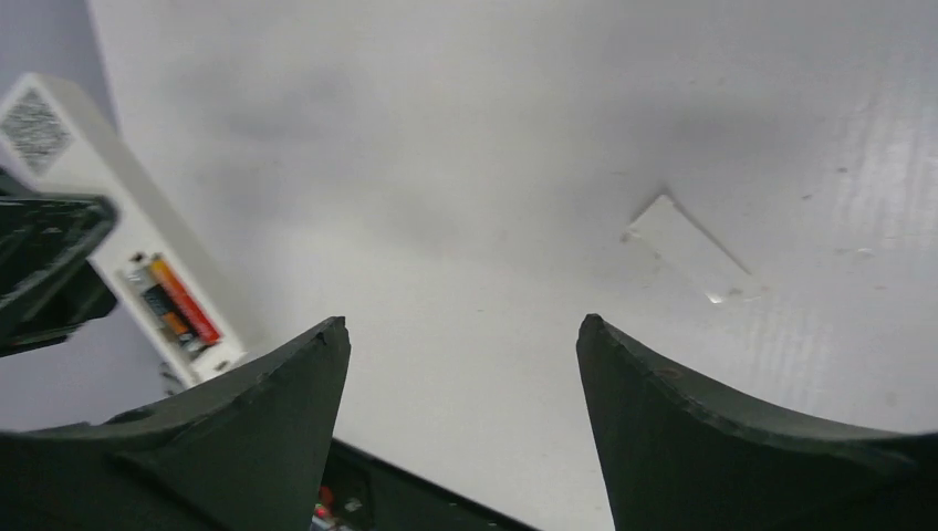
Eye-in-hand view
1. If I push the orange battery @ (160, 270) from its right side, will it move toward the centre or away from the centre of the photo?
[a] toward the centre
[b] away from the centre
b
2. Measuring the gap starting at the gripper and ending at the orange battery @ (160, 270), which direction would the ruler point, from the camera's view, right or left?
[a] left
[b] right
a
